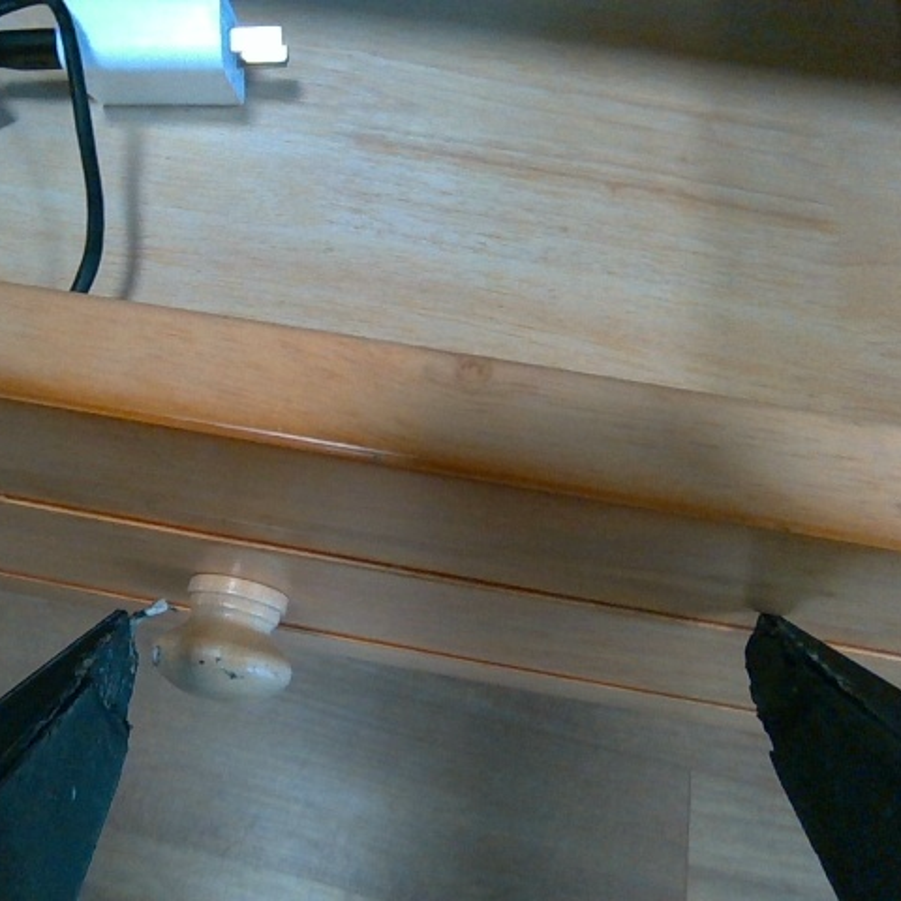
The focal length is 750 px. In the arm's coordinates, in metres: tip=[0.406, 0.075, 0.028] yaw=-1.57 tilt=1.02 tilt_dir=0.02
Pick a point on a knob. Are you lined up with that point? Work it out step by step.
Knob: at (222, 641)
Where the gripper would land if it went straight down: (389, 807)
Offset right in the picture ≈ -0.029 m
Offset up in the picture ≈ 0.000 m
Picture right, in the arm's axes = (cos(yaw), sin(yaw)) = (cos(-1.57), sin(-1.57)) = (0.001, -1.000)
Picture up, in the arm's axes = (-sin(yaw), cos(yaw)) = (1.000, 0.001)
Move = offset right · picture right + offset up · picture up = -0.029 · (0.001, -1.000) + 0.000 · (1.000, 0.001) = (0.000, 0.029) m
Target = tip + move = (0.406, 0.075) + (0.000, 0.029) = (0.406, 0.104) m
Distance to move = √(0.000² + 0.029²) = 0.029 m
Lined up (within 0.02 m)? 0.029 ≥ 0.02, so no
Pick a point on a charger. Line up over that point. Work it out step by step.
Charger: at (152, 45)
Where the gripper would land if it went straight down: (389, 807)
Offset right in the picture ≈ -0.066 m
Offset up in the picture ≈ 0.156 m
Picture right, in the arm's axes = (cos(yaw), sin(yaw)) = (cos(-1.57), sin(-1.57)) = (0.001, -1.000)
Picture up, in the arm's axes = (-sin(yaw), cos(yaw)) = (1.000, 0.001)
Move = offset right · picture right + offset up · picture up = -0.066 · (0.001, -1.000) + 0.156 · (1.000, 0.001) = (0.156, 0.066) m
Target = tip + move = (0.406, 0.075) + (0.156, 0.066) = (0.562, 0.141) m
Distance to move = √(0.156² + 0.066²) = 0.169 m
Lined up before moving (within 0.02 m)? 0.169 ≥ 0.02, so no
